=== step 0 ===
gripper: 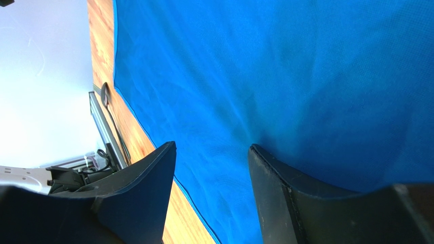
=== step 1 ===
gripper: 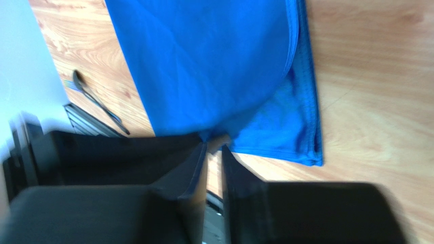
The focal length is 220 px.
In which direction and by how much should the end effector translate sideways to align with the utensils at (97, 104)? 0.266 m to the left
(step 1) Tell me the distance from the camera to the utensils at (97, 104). approx. 0.493 m
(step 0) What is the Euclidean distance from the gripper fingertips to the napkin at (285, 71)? approx. 0.066 m
